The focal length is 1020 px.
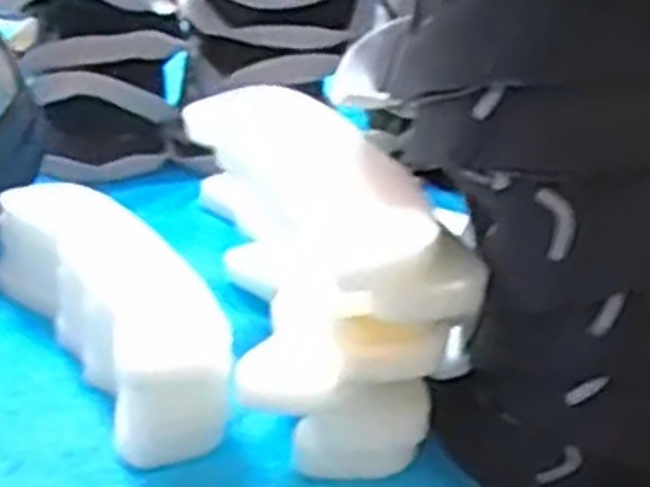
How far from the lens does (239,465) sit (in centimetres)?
58.8

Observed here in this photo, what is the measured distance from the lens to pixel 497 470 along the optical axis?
0.588m

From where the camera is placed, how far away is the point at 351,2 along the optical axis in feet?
3.305

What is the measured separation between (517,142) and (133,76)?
60.6 cm

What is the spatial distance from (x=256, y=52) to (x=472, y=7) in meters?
0.511

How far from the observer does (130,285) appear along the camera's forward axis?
61.1 cm

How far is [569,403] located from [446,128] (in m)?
0.154

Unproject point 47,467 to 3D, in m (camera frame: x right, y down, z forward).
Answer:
(-0.159, 0.129, 0.563)

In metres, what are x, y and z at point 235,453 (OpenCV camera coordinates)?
(-0.053, 0.124, 0.598)

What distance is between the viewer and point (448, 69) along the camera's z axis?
51.7cm

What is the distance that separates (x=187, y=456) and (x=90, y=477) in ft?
0.187

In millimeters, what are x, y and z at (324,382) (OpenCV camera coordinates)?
(-2, 74, 549)

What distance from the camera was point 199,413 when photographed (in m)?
0.576

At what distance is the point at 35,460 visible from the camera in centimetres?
56.7

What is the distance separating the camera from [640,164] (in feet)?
1.599

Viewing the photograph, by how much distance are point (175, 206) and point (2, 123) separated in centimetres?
17.4

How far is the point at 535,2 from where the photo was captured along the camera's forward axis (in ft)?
1.558
